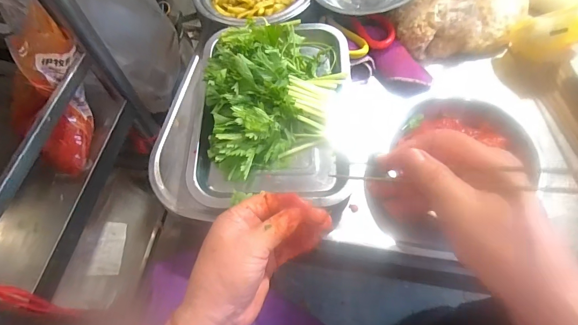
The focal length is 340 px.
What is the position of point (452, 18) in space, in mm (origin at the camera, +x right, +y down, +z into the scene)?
(221, -195, 454)

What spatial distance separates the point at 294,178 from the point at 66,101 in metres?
0.33

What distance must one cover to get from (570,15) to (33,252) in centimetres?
75.0

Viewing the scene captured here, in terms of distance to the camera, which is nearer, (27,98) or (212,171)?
(212,171)

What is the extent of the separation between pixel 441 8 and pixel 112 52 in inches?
19.34

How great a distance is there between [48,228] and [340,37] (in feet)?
1.54

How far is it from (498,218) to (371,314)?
762 mm

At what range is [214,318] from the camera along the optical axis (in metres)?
0.25

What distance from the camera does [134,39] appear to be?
21.95 inches

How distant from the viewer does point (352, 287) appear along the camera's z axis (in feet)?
2.86

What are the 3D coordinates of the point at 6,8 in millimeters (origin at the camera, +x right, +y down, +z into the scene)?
(-367, -200, 437)

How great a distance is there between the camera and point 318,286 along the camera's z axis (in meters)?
0.86

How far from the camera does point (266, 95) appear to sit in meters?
0.37

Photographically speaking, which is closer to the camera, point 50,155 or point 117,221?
point 50,155

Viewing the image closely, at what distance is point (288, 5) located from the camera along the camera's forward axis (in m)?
0.49

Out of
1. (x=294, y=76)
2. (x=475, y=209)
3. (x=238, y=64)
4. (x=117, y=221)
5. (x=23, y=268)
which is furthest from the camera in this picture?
(x=117, y=221)

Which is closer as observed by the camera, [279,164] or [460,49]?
[279,164]

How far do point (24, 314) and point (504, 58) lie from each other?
2.413 feet

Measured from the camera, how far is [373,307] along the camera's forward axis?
861 mm

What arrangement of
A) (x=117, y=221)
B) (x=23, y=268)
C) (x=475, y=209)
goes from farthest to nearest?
(x=117, y=221)
(x=23, y=268)
(x=475, y=209)

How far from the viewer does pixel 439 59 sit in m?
0.48

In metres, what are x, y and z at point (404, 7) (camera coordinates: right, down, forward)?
(0.162, -0.217, 0.470)

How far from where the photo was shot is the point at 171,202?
0.40m
